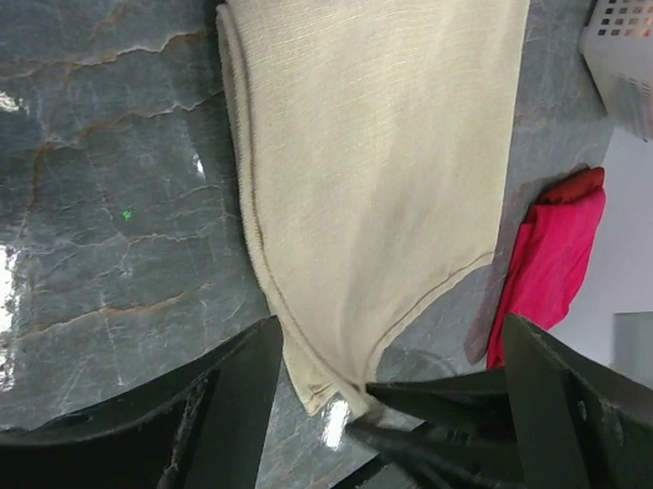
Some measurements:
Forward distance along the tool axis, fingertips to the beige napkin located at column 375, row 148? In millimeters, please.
135 mm
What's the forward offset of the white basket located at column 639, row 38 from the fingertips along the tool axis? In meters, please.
0.37 m
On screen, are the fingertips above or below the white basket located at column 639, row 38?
below
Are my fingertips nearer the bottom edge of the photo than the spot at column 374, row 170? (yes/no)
yes
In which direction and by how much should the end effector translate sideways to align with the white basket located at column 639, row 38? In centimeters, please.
right: 23 cm
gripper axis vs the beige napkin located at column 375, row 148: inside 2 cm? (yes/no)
no
